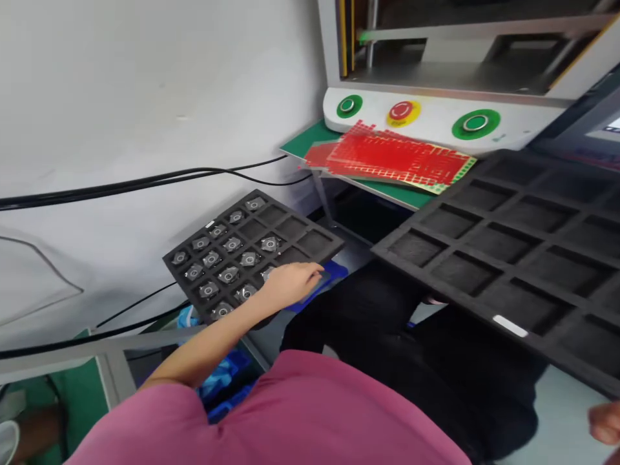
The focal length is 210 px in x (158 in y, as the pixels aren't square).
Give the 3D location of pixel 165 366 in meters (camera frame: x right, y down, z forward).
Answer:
(-0.197, 0.243, 0.258)

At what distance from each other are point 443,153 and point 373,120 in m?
0.169

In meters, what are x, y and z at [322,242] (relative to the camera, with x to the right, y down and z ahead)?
(0.024, 0.029, 0.452)

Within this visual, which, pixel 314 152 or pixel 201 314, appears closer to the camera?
pixel 201 314

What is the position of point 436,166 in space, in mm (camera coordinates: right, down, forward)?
(219, -154, 395)

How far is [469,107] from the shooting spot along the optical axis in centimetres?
37.9

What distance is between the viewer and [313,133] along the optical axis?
0.545 metres

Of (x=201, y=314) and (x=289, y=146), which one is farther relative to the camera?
(x=289, y=146)

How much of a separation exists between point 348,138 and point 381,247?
0.337 m

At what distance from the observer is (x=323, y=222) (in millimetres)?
1115

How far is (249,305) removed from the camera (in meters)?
0.303

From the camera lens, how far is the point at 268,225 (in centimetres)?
48.5

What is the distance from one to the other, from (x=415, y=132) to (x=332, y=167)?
166 mm

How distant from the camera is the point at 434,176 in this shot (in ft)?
1.282

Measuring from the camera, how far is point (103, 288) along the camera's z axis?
582 mm

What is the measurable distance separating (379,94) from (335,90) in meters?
0.109

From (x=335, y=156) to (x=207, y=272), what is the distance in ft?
1.486

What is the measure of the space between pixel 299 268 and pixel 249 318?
0.394ft

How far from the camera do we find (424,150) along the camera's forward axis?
407 millimetres

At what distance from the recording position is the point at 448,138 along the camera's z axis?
40.0cm
